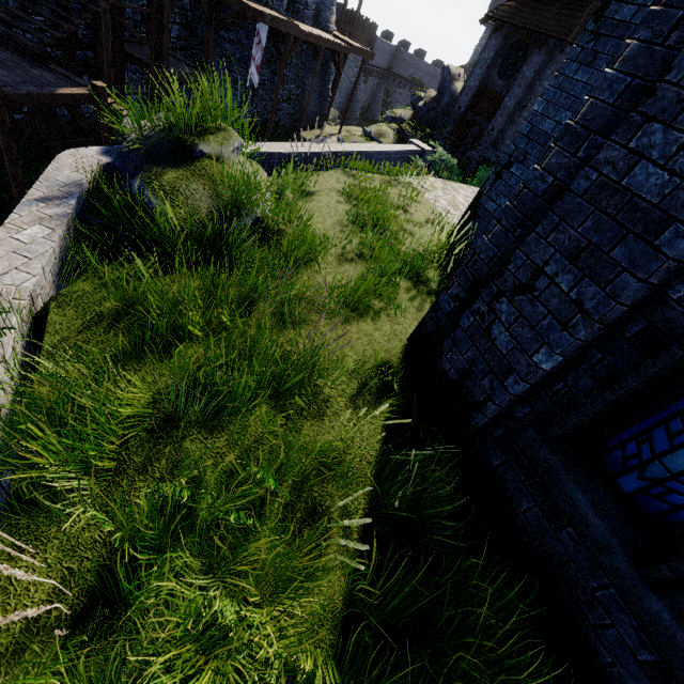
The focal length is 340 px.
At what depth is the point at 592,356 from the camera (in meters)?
2.74

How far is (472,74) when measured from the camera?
21859 millimetres

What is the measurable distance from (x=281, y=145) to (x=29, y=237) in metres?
6.66

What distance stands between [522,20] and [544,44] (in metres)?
2.52

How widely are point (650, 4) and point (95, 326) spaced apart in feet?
26.2

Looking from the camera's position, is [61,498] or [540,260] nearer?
[61,498]

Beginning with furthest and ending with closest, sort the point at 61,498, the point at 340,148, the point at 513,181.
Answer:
1. the point at 340,148
2. the point at 513,181
3. the point at 61,498

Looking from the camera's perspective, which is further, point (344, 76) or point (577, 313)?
point (344, 76)

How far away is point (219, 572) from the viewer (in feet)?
7.40

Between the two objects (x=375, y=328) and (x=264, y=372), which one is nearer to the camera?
(x=264, y=372)

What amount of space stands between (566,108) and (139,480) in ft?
25.2

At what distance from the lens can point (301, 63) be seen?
23562mm

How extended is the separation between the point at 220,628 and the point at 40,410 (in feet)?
6.58

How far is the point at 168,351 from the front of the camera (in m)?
3.28

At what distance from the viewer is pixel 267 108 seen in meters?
22.0

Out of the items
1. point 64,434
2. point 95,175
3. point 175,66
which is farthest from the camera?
point 175,66

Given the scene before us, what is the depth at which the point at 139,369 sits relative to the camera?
3.05 m

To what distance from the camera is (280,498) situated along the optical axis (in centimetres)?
272

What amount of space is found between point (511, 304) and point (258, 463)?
264 centimetres

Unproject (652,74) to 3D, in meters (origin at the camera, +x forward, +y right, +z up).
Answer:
(2.41, 2.19, 1.89)

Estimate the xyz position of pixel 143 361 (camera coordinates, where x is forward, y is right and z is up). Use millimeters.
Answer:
(3113, -1805, -180)

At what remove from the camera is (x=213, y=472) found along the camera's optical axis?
245cm

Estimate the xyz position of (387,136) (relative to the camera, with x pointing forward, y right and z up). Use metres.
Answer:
(22.81, 3.03, 13.72)
